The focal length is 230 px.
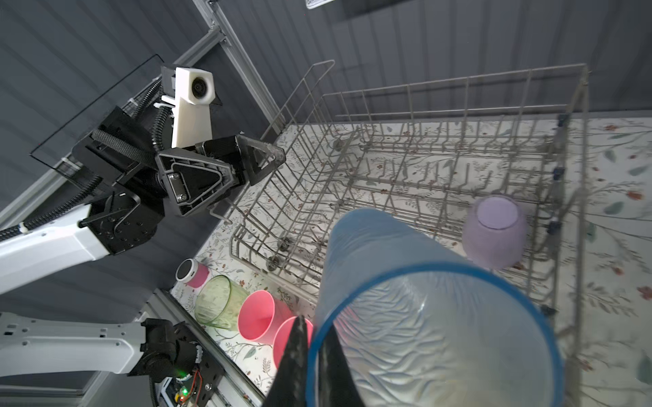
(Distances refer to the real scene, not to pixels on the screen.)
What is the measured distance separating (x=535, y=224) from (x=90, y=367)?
0.774m

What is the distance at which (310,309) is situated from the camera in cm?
48.0

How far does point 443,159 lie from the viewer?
54.3 centimetres

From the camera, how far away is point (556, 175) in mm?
315

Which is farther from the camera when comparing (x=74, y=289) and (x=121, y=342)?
(x=74, y=289)

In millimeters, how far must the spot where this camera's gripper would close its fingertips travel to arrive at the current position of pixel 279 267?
453

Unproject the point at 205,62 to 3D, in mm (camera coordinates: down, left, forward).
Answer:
(-412, 353, 743)

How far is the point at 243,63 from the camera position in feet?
2.712

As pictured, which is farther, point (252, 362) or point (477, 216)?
point (252, 362)

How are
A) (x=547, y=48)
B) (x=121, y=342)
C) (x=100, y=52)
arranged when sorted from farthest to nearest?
(x=100, y=52)
(x=547, y=48)
(x=121, y=342)

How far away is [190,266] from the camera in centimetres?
64.4

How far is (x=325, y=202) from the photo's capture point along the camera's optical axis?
617mm

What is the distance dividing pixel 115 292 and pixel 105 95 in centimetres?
50.2

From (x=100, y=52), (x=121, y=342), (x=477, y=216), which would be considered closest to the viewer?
(x=477, y=216)

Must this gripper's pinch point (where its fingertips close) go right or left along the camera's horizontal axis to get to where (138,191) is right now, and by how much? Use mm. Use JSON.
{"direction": "left", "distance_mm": 226}

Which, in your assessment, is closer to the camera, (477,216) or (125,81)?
(477,216)

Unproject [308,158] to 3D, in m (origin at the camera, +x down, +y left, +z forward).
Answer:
(-0.125, 0.019, 0.773)

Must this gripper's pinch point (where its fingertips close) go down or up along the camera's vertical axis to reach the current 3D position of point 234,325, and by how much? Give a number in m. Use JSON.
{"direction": "down", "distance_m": 0.182}

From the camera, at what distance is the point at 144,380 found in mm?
552

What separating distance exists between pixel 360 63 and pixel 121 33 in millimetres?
620

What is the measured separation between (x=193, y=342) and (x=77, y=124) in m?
0.553

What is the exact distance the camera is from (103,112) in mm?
569

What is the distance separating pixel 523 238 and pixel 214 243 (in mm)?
740

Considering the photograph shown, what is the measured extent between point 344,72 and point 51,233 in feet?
2.297

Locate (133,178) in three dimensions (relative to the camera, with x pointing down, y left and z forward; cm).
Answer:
(-2.3, 22.9, 29.0)

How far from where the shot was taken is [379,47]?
58.2cm

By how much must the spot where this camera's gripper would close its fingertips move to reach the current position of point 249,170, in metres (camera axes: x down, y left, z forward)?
(-0.086, 0.086, 0.213)
